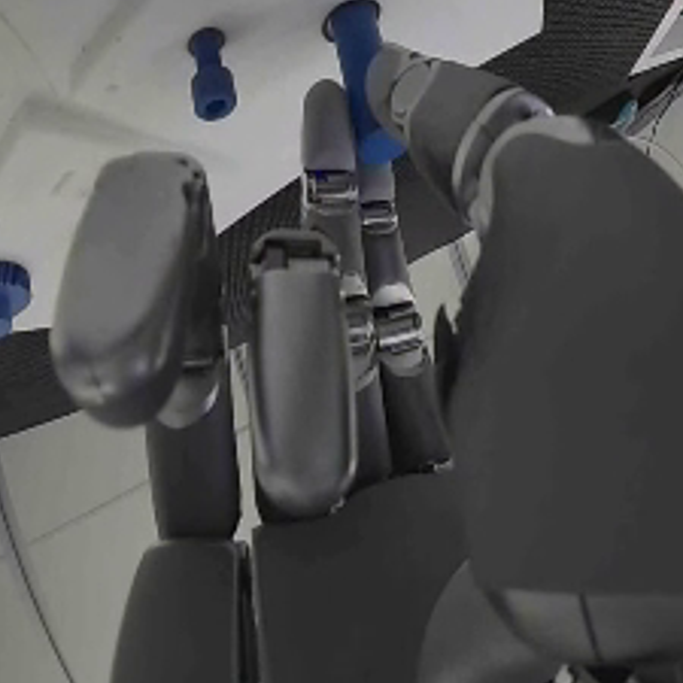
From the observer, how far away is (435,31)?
15.4 centimetres

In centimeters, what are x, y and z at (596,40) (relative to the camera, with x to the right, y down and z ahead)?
(18.6, -18.0, 22.6)

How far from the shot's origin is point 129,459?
4.588ft

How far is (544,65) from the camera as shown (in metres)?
0.242

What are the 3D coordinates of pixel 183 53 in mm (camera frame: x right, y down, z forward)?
(-55, -69, 114)

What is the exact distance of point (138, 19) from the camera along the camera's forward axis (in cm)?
9.6

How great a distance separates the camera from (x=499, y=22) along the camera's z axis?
6.44 inches

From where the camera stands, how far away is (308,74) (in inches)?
5.93

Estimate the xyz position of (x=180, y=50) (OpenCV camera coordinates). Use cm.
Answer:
(-5.5, -6.9, 11.3)

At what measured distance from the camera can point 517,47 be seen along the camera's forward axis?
0.202m

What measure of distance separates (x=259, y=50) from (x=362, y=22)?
38mm

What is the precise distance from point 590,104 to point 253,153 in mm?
429

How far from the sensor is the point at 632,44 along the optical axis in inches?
9.98

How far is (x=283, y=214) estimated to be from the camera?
0.314 m
